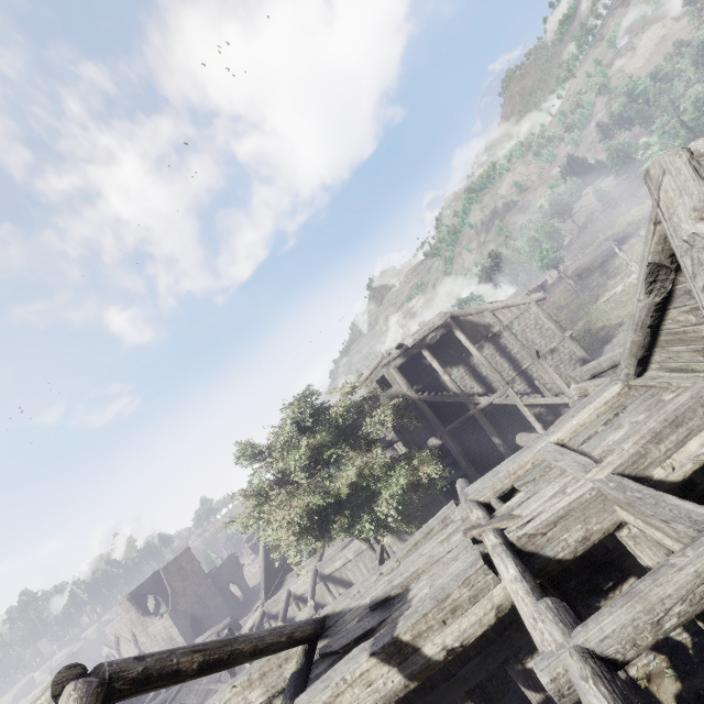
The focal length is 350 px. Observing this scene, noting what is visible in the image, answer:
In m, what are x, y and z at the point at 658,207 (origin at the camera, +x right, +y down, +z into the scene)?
(3.22, -1.52, 3.70)

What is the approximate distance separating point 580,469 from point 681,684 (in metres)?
5.64

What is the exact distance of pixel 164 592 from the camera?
4281 cm

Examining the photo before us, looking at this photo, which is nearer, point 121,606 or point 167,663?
point 167,663

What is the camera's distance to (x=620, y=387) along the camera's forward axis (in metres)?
7.66

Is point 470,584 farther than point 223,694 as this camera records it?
No

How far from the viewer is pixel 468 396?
21.2m

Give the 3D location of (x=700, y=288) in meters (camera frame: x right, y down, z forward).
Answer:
(3.10, -0.56, 3.14)

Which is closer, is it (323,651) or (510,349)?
(323,651)

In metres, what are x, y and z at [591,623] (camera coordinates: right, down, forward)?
(2.51, 2.84, 3.69)

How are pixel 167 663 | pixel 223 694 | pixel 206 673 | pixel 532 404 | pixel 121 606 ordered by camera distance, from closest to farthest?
pixel 167 663
pixel 206 673
pixel 223 694
pixel 532 404
pixel 121 606

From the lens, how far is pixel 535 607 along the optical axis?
4340 millimetres

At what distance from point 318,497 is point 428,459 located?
15.2 feet

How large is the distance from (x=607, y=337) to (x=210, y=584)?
160ft

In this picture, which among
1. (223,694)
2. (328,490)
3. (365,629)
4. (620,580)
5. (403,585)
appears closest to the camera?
(365,629)

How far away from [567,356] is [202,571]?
45.5m

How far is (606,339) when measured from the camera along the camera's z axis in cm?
2681

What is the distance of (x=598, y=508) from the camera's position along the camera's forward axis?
18.5 ft

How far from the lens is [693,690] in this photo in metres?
7.07

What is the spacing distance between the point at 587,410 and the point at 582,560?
138 inches

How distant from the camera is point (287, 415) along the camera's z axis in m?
16.8

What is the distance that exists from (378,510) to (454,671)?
7.09 m

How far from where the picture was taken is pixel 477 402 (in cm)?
2102
